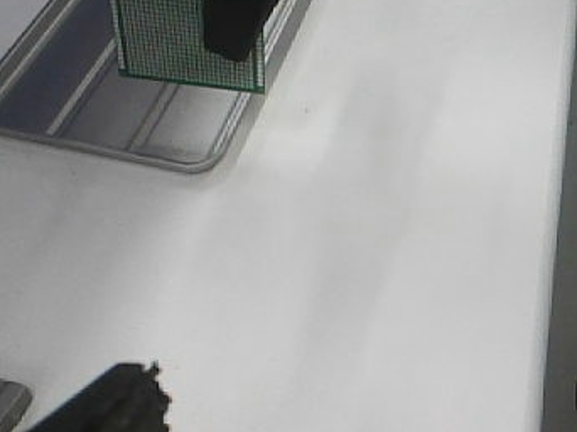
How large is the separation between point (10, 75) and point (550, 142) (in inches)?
12.36

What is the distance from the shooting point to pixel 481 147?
45.9 centimetres

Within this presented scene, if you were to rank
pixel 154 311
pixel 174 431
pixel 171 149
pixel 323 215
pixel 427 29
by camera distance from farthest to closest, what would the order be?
pixel 427 29 > pixel 171 149 > pixel 323 215 > pixel 154 311 > pixel 174 431

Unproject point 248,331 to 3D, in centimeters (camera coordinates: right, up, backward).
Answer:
(-1.8, -5.4, -38.9)

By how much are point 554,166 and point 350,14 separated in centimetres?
17.6

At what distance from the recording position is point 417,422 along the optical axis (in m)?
0.355

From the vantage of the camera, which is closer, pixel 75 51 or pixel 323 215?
pixel 323 215

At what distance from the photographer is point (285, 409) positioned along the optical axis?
362 millimetres

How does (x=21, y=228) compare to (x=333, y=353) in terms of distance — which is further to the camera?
(x=21, y=228)

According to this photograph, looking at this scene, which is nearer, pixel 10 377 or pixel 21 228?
pixel 10 377

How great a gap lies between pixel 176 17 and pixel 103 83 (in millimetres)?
91

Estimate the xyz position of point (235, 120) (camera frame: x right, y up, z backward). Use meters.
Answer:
(-0.029, 0.053, -0.468)

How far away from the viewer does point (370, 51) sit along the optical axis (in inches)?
20.39

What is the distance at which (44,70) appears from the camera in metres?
0.508

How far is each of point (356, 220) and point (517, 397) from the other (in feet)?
0.407

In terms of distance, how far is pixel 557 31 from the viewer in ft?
1.717

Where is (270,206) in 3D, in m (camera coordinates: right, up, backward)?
(-0.009, 0.005, -0.438)

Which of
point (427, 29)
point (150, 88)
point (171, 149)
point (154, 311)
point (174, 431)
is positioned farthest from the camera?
point (427, 29)

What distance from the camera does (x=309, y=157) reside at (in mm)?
460

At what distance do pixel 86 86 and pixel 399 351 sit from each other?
24.7cm

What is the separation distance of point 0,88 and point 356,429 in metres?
0.290

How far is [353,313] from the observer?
393mm

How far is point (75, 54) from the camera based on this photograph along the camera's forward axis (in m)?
0.516
